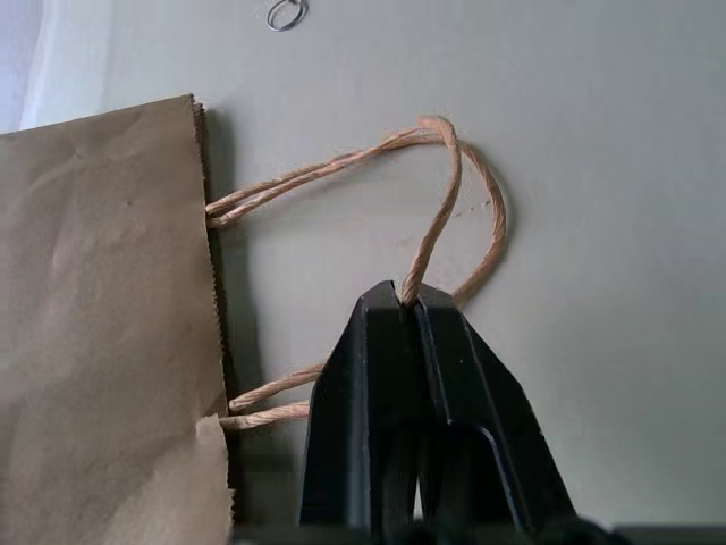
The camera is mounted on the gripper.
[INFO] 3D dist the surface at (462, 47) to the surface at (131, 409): 16.7 cm.
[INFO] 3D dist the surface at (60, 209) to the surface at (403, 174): 13.0 cm.
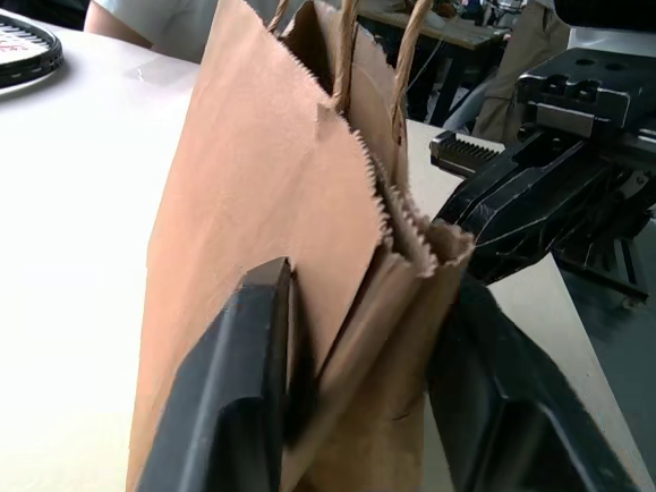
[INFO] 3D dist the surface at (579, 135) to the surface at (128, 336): 19.8 cm.
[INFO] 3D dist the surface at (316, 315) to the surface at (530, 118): 10.7 cm.
